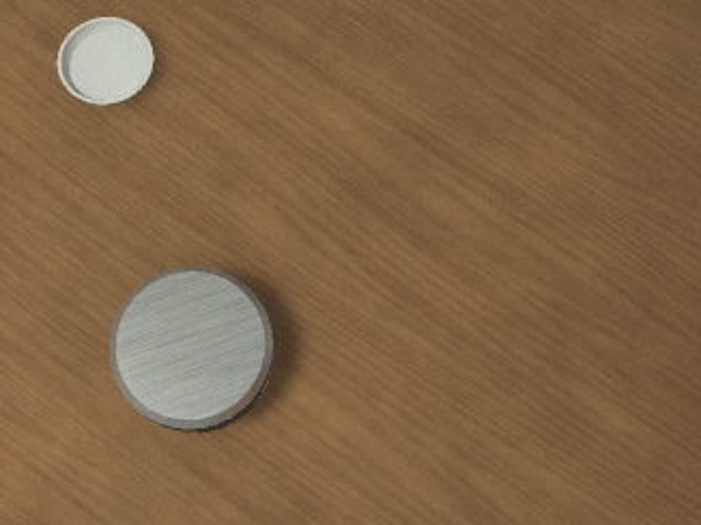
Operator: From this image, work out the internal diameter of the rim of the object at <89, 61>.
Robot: ~52 millimeters
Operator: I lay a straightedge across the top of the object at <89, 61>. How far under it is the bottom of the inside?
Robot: ~7 millimeters
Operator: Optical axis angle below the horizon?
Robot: ~75°
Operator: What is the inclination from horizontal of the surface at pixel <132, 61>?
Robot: ~1°
